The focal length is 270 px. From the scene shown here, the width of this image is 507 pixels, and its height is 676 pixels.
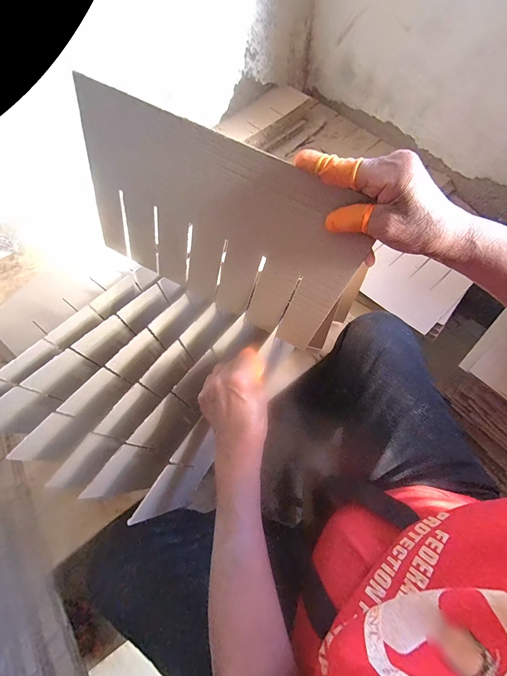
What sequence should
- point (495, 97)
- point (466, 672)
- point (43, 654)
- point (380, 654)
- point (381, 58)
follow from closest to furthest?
point (466, 672)
point (380, 654)
point (43, 654)
point (495, 97)
point (381, 58)

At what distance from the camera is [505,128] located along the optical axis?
63.5 cm

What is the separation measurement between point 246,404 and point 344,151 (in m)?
0.967

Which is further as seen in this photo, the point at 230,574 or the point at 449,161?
the point at 449,161

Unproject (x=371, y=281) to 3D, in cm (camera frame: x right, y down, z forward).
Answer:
(24.5, -11.7, 56.1)

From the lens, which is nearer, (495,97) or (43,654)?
(43,654)

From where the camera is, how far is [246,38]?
72.6 centimetres

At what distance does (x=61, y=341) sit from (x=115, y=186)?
0.784 feet

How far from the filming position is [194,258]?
36.6cm

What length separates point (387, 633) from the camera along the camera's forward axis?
0.192 m

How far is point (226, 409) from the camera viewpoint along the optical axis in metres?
0.285

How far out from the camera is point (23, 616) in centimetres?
38.2

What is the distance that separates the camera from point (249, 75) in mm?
796

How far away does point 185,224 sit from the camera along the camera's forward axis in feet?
1.096

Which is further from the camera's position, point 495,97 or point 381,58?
point 381,58

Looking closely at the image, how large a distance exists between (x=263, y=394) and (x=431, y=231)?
39.8cm

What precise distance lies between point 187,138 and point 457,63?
80.0cm

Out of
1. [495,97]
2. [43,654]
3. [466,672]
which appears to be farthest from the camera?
[495,97]

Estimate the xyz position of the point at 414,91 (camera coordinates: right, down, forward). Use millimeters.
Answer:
(426, -651, 711)

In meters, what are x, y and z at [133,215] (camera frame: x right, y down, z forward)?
(-0.158, -0.161, 0.354)

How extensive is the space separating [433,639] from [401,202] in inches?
11.98

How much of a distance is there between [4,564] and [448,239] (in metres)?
0.698

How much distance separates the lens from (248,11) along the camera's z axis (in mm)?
679
